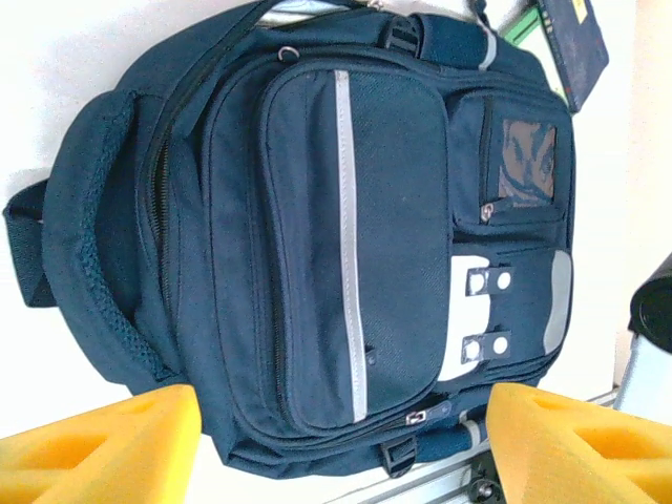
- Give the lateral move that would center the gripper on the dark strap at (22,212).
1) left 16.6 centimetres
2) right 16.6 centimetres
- 1
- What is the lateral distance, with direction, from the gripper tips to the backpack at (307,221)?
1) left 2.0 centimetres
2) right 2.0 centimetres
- 1
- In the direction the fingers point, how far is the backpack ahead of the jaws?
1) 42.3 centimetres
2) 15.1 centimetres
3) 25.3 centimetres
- 2
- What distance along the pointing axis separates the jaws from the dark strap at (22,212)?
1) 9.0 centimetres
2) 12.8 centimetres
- 2
